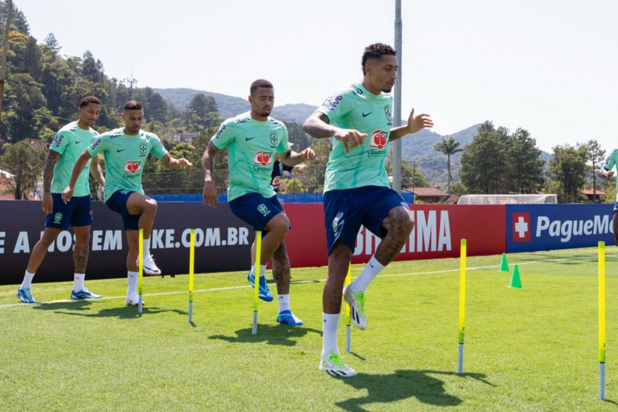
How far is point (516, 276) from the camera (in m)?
9.008
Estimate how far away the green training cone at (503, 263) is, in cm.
1192.2
